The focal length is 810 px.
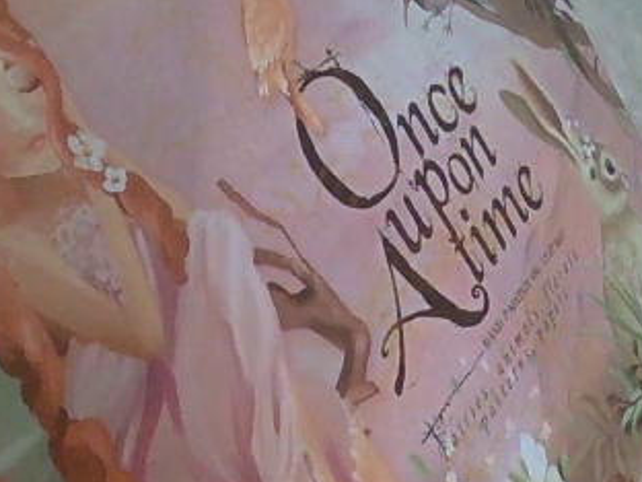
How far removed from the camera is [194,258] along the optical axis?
12.1 centimetres

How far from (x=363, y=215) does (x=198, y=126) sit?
1.43 inches

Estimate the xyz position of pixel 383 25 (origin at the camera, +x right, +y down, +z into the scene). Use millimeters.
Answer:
(13, -43, 168)

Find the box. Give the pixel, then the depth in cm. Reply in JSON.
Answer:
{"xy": [299, 225], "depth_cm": 13.8}

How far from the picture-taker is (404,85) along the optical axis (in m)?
0.168

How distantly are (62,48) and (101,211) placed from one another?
24 mm

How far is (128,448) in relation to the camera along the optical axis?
0.105 m

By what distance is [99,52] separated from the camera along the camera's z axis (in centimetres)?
12.0

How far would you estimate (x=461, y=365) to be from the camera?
0.516ft

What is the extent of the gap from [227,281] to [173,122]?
0.084 feet

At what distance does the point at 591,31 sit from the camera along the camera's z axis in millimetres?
443

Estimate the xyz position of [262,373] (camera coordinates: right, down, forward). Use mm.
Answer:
(-9, 21, 124)

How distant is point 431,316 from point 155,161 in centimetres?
6.2

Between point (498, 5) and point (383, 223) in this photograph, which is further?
point (498, 5)

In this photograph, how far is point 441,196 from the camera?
0.167 m

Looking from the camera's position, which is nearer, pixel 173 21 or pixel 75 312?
pixel 75 312

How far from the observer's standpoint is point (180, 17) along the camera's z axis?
13.2 centimetres

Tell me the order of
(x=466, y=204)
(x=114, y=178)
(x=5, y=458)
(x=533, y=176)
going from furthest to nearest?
(x=533, y=176)
(x=466, y=204)
(x=114, y=178)
(x=5, y=458)
